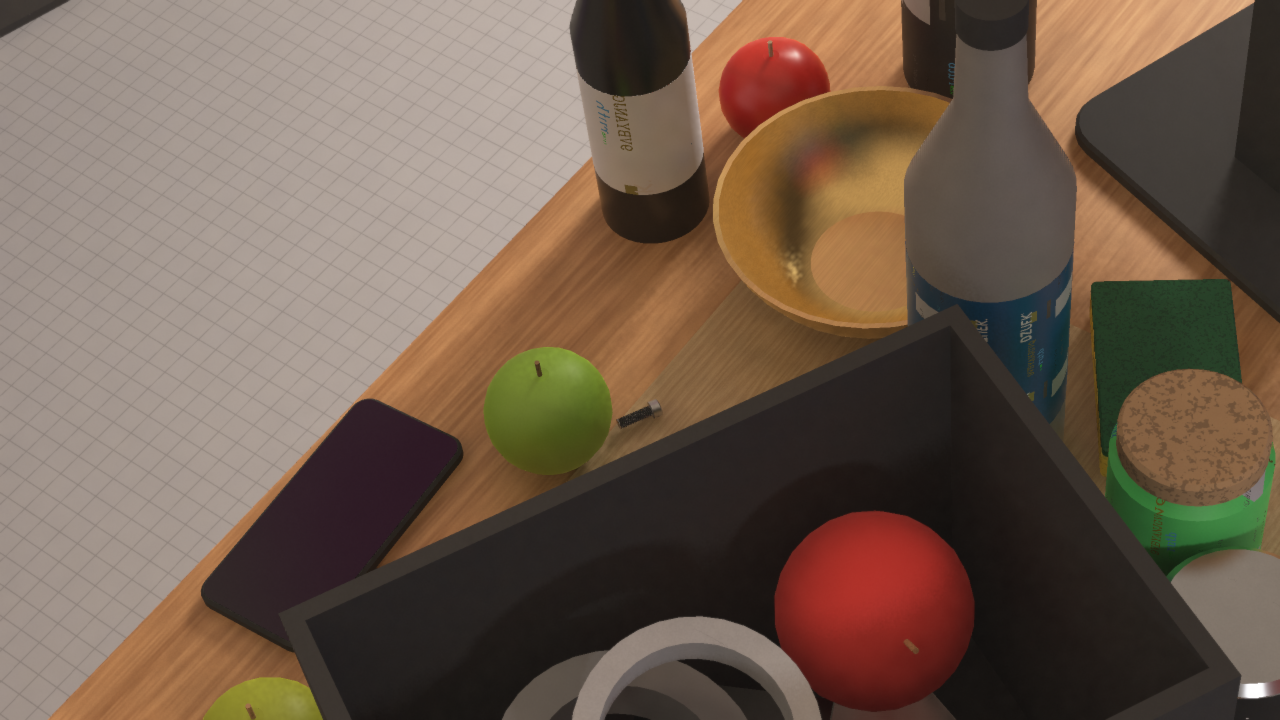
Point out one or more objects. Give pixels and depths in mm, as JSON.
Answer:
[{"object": "bowl", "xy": [827, 207], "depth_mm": 1306}, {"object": "bottle", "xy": [996, 209], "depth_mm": 1032}]

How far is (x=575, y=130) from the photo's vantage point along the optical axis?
8.468 feet

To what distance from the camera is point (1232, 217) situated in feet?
4.16

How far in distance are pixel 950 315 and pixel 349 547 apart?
1.204 ft

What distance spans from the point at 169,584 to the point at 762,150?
1155mm

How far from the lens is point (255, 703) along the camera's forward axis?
1.09m

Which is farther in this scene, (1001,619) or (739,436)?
(1001,619)

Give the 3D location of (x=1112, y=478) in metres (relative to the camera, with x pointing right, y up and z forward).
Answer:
(0.205, -0.051, 1.043)

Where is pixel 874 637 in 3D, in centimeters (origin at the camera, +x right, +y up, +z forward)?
(9.2, -10.9, 94.6)

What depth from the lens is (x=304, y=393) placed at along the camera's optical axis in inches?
94.41

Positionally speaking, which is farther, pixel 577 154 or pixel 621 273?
pixel 577 154

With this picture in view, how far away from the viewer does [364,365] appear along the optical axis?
241.2cm

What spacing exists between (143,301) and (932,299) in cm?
155.2

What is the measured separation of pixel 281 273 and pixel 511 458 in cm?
134.6

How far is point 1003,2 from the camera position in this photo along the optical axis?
3.185 ft

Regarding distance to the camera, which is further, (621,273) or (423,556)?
(621,273)

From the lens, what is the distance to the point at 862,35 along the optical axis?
1.39 meters

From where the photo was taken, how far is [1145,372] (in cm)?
119.2
